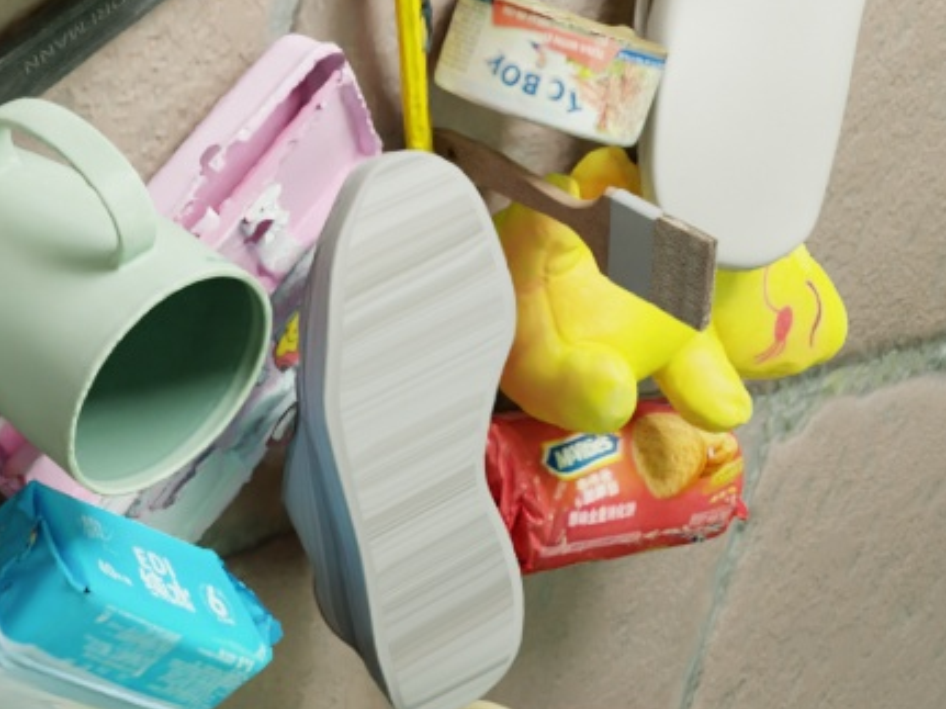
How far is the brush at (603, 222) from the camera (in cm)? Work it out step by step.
Edge pixels: (435, 132), (713, 289)
Physical size across the view ≈ 12.4 cm
Size in the image = sqrt((713 - 435)^2 + (289 - 132)^2) = 319 px
Focal length ≈ 2010 px
Distance from the camera = focal length * physical size / size in the image = 2010 * 12.4 / 319 = 78.1 cm
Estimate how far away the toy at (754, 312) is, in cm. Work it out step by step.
Edge pixels: (513, 294), (840, 296)
Physical size across the view ≈ 14.6 cm
Size in the image = sqrt((840 - 513)^2 + (296 - 294)^2) = 327 px
Distance from the camera = focal length * physical size / size in the image = 2010 * 14.6 / 327 = 89.7 cm
